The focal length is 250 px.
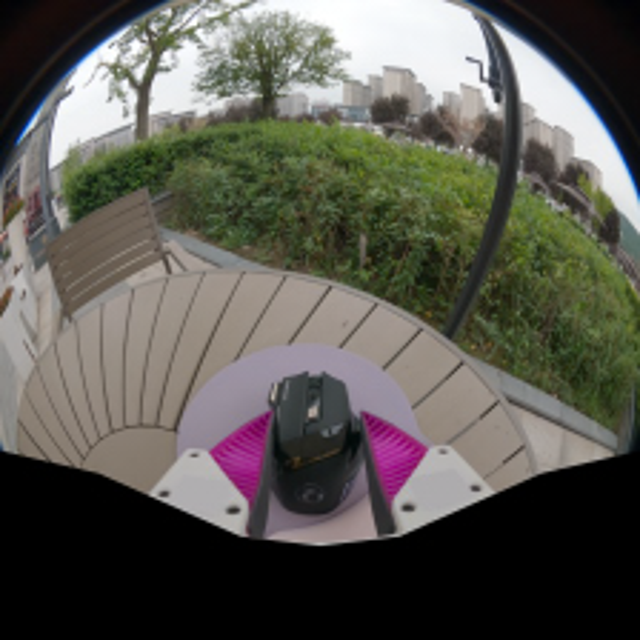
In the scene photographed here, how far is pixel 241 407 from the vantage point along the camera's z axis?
0.734 feet

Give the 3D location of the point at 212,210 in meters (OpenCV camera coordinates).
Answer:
(-0.958, -0.972, 1.930)

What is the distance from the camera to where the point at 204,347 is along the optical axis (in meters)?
0.279

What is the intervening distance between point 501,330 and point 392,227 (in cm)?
87.3

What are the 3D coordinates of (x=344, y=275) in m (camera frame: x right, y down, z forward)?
(0.153, -0.280, 1.591)

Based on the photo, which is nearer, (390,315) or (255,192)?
(390,315)

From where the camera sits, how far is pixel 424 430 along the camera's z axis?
215mm

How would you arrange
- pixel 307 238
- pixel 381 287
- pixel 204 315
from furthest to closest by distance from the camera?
1. pixel 307 238
2. pixel 381 287
3. pixel 204 315

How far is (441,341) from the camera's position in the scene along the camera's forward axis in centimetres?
29.9

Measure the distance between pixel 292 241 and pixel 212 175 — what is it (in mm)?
1004

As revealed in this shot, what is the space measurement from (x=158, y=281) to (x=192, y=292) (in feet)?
0.317

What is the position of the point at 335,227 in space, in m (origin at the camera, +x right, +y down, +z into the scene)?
(0.098, -0.593, 1.539)

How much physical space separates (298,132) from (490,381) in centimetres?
248.1

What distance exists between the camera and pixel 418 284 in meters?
1.389

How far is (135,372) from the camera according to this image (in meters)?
0.240

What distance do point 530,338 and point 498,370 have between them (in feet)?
0.927

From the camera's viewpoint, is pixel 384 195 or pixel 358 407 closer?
pixel 358 407

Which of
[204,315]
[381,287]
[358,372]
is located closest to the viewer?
[358,372]

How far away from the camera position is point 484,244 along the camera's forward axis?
1.684 feet

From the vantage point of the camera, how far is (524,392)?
1047 millimetres

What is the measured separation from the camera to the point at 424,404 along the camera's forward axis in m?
0.237

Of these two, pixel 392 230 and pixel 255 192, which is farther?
pixel 255 192

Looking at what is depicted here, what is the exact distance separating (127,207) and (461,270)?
154.1 centimetres
